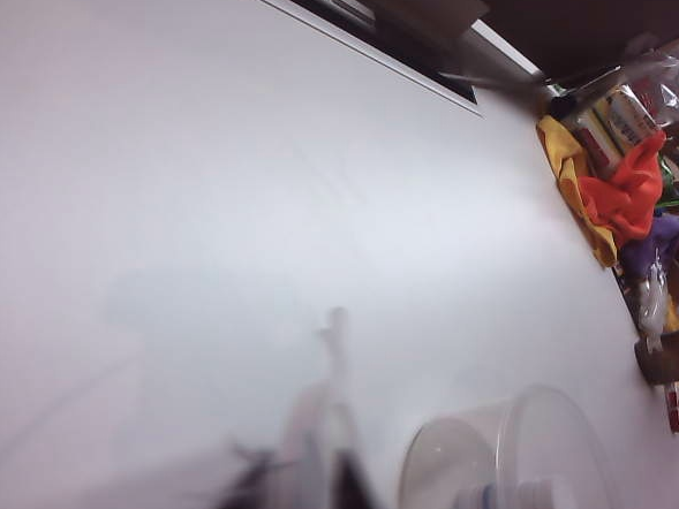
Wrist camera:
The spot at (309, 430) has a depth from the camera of 269 mm.
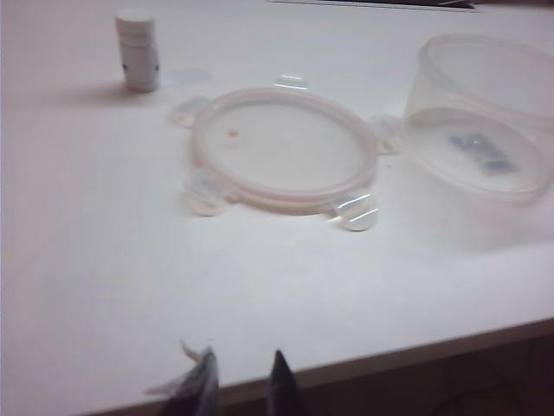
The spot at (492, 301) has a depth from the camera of 246 mm.
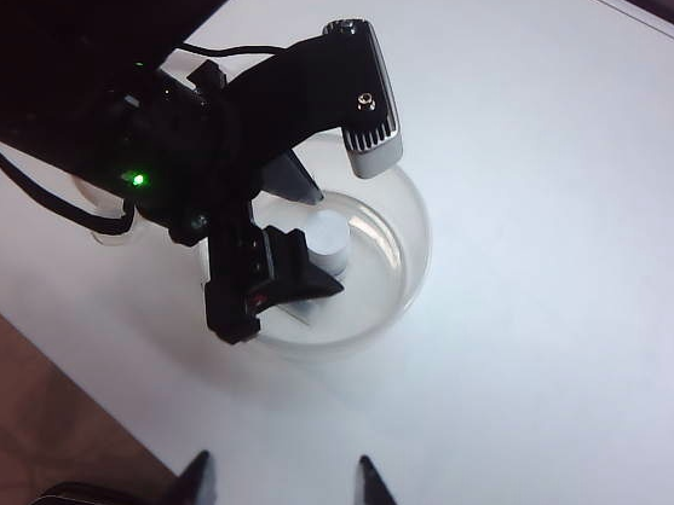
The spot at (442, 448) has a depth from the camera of 379 mm.
